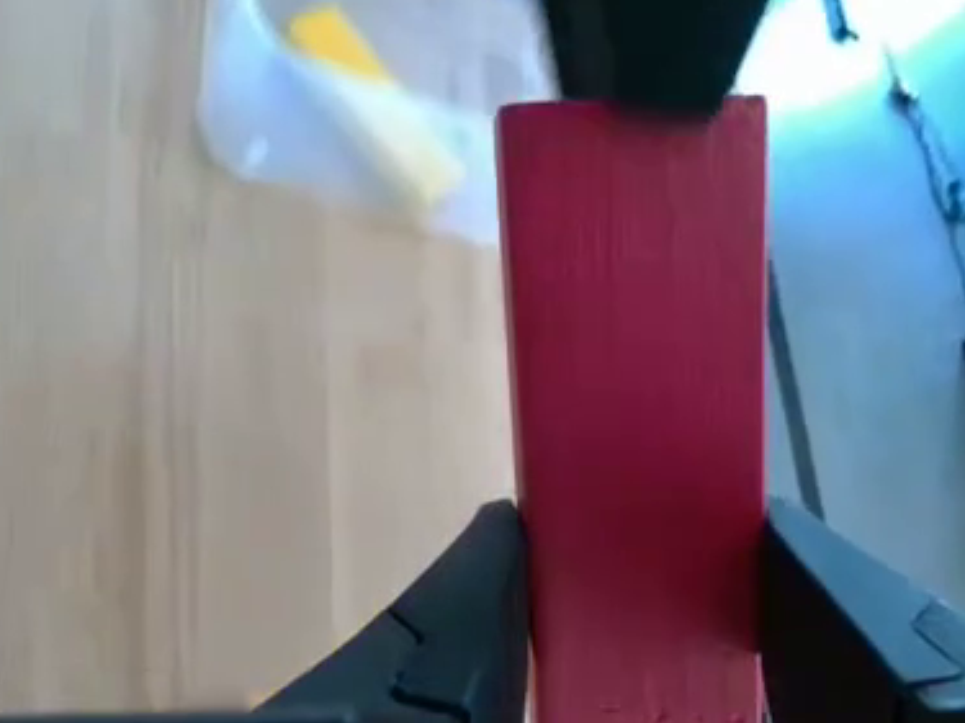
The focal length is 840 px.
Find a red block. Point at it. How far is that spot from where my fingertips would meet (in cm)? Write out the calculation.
Where the fingertips would meet: pixel (635, 537), depth: about 10.9 cm
Red block: pixel (631, 189), depth: about 8.7 cm
Ahead = object depth - fingertip depth = 8.7 - 10.9 = -2.2 cm
Right of the fingertips: about -0.2 cm
Down from the fingertips: about -4.0 cm
Straight-line distance = sqrt(ahead^2 + right^2 + down^2) = sqrt((-2.2)^2 + (-0.2)^2 + (-4.0)^2) = 4.6 cm
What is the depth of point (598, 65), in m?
0.083
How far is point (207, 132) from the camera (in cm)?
32.0
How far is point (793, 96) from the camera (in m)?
2.535
